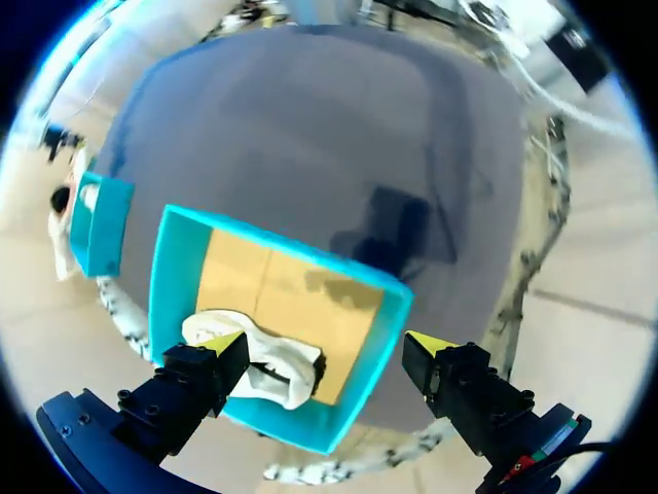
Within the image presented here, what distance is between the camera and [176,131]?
435 millimetres

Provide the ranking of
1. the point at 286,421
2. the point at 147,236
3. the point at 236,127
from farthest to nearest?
the point at 147,236, the point at 236,127, the point at 286,421

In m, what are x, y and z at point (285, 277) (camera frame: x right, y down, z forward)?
(-0.074, 0.045, 0.380)

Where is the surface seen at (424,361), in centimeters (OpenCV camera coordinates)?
(4.5, 5.1, 8.4)

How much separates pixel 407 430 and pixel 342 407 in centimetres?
22.9

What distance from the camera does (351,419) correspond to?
0.745 feet

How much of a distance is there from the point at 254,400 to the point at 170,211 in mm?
357

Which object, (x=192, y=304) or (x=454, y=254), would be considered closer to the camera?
(x=454, y=254)

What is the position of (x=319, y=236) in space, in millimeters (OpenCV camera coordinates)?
(-14, -27, 374)

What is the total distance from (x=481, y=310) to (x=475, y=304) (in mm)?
22

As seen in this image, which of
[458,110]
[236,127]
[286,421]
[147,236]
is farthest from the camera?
[147,236]

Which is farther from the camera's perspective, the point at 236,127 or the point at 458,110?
the point at 236,127

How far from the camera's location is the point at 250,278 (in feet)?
1.277

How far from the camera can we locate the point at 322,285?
1.214 feet

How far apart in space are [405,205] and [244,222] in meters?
0.297

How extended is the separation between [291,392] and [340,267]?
198 mm

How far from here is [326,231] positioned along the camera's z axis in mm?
372

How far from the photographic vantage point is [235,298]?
39.4 cm

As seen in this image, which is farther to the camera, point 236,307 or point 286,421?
point 236,307

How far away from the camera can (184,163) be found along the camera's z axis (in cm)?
42.5

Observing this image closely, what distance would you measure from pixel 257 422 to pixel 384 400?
24.8 centimetres

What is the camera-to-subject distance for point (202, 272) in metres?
0.405

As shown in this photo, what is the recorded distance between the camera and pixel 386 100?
1.162 ft
